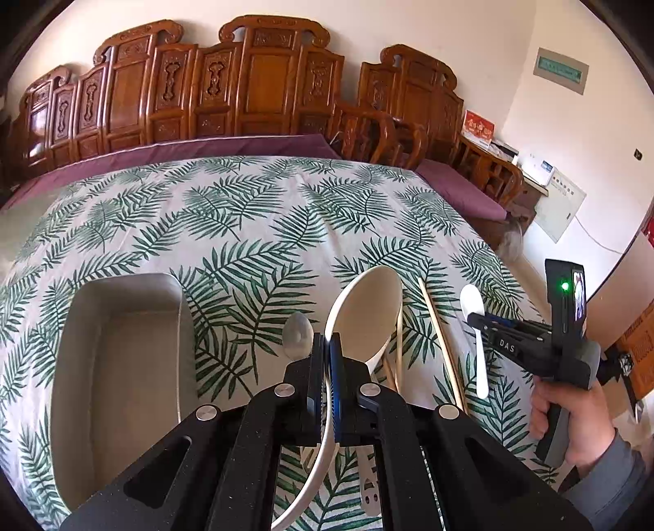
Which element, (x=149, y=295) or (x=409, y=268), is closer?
(x=149, y=295)

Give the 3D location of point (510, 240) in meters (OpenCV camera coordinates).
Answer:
(1.230, -0.252, 1.340)

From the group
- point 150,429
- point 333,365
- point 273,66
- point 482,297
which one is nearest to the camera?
point 333,365

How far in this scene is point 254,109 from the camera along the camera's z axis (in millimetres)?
922

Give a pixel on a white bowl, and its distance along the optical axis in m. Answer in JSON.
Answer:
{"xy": [368, 311], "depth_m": 0.143}

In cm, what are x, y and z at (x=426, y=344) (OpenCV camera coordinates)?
(11.0, 7.3, 25.4)

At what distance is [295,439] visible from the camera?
6.5 cm

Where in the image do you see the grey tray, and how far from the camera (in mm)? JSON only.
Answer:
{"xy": [123, 282], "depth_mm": 172}

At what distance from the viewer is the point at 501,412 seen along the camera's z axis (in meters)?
0.202

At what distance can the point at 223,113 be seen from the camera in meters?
0.891

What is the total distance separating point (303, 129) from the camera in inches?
41.30

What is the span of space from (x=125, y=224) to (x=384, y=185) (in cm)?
51.7

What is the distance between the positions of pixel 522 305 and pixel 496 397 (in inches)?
8.37

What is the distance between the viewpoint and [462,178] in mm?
1132

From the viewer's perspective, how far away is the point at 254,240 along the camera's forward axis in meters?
0.316

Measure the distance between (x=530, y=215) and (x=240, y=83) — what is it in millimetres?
1865

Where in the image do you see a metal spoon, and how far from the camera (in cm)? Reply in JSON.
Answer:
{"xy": [299, 331], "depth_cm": 23.5}

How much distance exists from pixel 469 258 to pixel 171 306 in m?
0.447

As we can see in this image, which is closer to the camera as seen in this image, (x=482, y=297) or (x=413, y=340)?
(x=413, y=340)

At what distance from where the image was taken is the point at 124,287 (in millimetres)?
174
